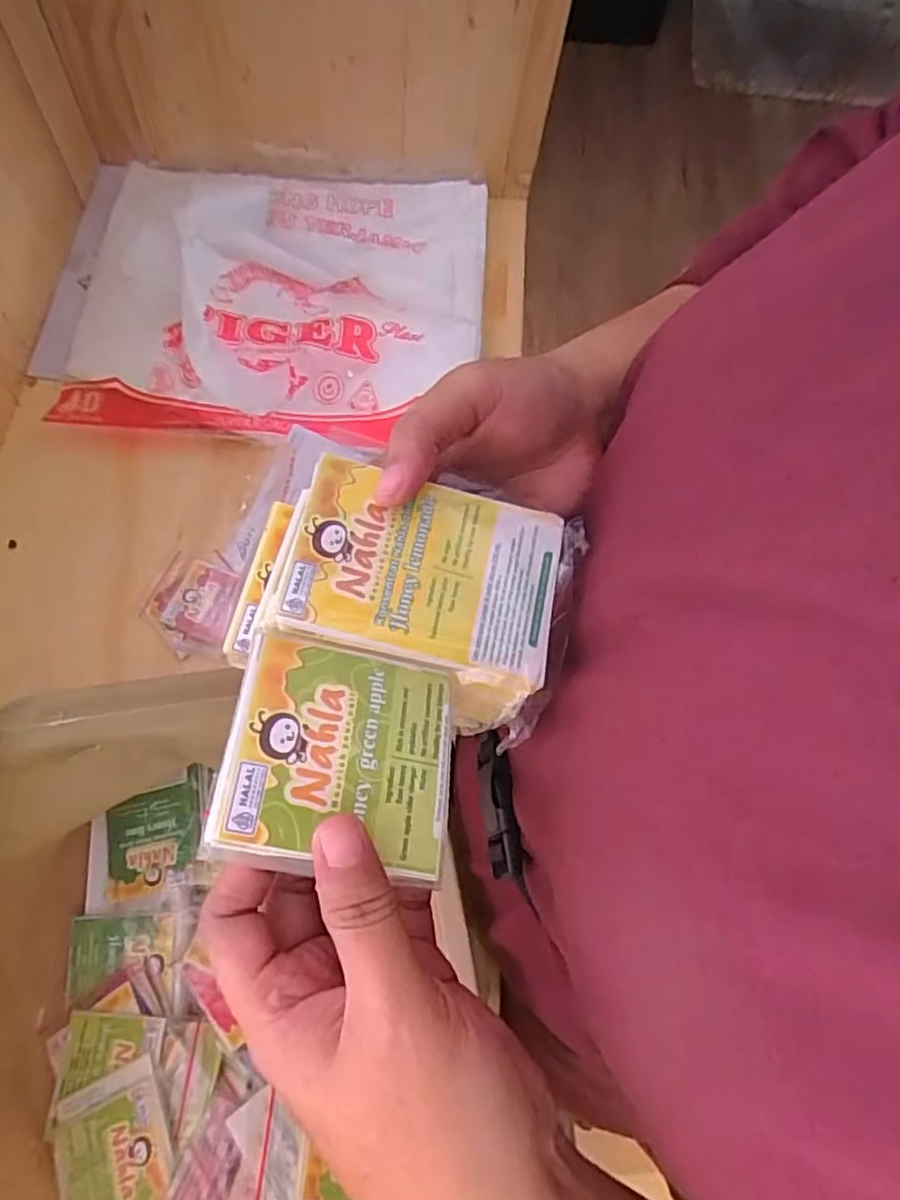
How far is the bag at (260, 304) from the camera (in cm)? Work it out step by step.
Edge pixels: (55, 293), (482, 315)
True span ≈ 41.9 cm
Apparent span = √((482 - 55)² + (315 - 293)²) = 428 px
Focal length ≈ 670 px
Distance from the camera = focal length · true span / apparent span = 670 · 41.9 / 428 = 65.6 cm
